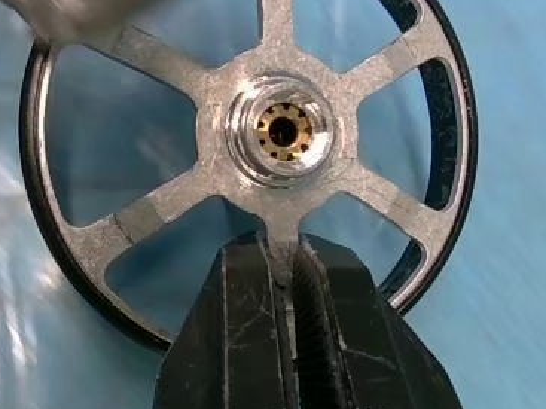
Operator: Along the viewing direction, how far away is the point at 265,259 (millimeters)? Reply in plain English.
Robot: From where the picture was taken, the point at 265,259 is about 85 mm away.
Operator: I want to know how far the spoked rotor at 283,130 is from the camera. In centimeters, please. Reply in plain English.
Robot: From where the picture was taken, the spoked rotor at 283,130 is about 10 cm away.
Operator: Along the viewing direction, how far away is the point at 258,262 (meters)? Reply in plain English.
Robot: From the lens, the point at 258,262 is about 0.08 m away.
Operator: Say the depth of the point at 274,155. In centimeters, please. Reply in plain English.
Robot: The estimated depth of the point at 274,155 from the camera is 10 cm.
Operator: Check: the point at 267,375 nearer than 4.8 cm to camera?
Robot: No.
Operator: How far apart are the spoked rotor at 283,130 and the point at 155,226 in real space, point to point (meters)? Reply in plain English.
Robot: A straight line from the spoked rotor at 283,130 to the point at 155,226 would be 0.03 m long.
